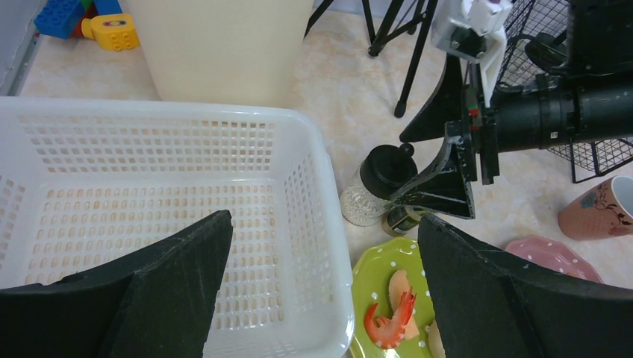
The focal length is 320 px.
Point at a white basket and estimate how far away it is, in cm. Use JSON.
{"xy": [119, 168], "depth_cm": 37.3}
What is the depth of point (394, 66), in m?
0.627
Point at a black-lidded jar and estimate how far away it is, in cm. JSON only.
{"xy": [387, 169], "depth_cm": 35.7}
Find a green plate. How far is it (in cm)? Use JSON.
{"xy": [392, 256], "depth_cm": 41.8}
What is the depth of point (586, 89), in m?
0.233
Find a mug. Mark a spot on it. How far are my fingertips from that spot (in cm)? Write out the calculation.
Where the fingertips would meet: at (321, 221), depth ≈ 14.9 cm
Mug: at (596, 218), depth ≈ 46.5 cm
Ahead = object depth − fingertip depth = 46.5 − 14.9 = 31.6 cm
Right of the fingertips ≈ 40.1 cm
Down from the fingertips ≈ 3.8 cm
Straight-line distance = √(ahead² + right² + down²) = √(31.6² + 40.1² + 3.8²) = 51.2 cm
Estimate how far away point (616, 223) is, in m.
0.443
